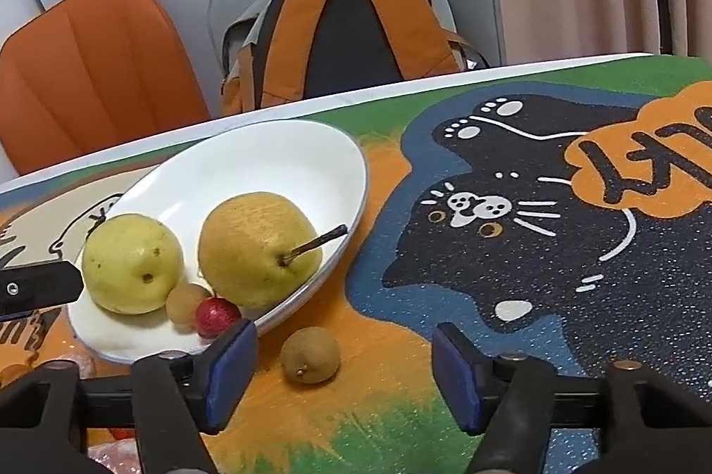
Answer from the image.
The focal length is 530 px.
If the photo were rotated 90 degrees clockwise, which would be further right: the pear @ [133, 260] or the small brown fruit @ [309, 355]?
Options: the pear | the small brown fruit
the pear

If the items were numbered upward starting from the bottom of the picture, which of the pear @ [133, 260] or the small brown fruit @ [309, 355] gets the smaller number?
Options: the pear | the small brown fruit
the small brown fruit

If the robot was trying to centre the pear @ [133, 260], did its aim overshoot to the right?
Options: yes | no
yes

In a horizontally flipped copy of this photo, which side of the pear @ [133, 260] would the small brown fruit @ [309, 355] be on: left or right?
Options: right | left
left

